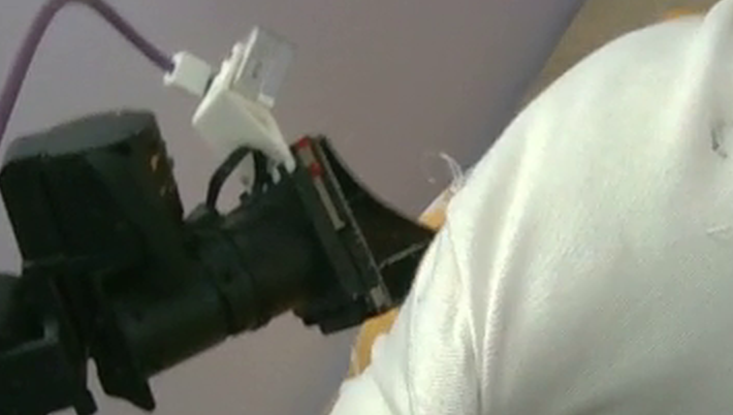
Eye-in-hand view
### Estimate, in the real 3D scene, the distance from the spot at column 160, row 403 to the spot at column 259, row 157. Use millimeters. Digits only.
426

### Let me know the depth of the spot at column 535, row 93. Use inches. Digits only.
37.1

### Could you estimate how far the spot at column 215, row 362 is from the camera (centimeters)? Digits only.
83.8

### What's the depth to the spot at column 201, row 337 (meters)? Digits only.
0.428

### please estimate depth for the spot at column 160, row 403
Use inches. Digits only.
32.2

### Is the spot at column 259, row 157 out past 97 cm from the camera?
no

